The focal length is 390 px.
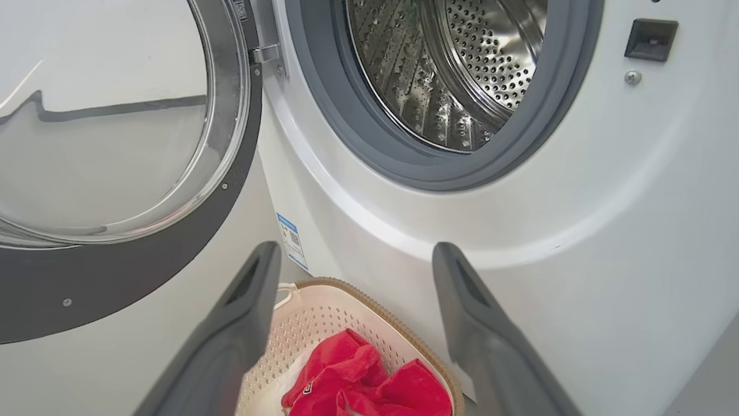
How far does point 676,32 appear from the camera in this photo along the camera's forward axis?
21.6 cm

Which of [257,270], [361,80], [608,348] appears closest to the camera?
[257,270]

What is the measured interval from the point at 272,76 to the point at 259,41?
5.7cm

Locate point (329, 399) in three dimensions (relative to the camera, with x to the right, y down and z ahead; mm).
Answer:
(-49, 231, 448)

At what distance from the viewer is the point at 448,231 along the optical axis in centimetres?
41.7

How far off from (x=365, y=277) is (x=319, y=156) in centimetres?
18.6

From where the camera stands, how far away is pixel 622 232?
26.5 cm

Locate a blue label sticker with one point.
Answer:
(292,238)

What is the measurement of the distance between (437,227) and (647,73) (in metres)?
0.235

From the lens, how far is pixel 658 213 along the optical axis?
0.802 feet

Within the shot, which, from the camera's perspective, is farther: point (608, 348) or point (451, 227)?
point (451, 227)

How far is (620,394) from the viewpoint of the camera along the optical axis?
0.324m

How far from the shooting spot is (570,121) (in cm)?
28.0

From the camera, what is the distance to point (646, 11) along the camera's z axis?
222mm

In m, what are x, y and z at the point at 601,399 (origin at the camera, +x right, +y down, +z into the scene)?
(0.205, 0.170, 0.340)

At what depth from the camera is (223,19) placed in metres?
0.437

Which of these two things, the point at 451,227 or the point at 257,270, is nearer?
the point at 257,270

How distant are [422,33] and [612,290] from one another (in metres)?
0.558
